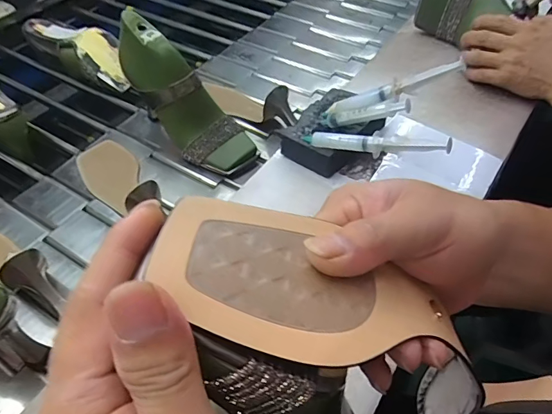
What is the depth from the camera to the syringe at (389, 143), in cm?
45.1
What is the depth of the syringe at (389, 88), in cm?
47.1
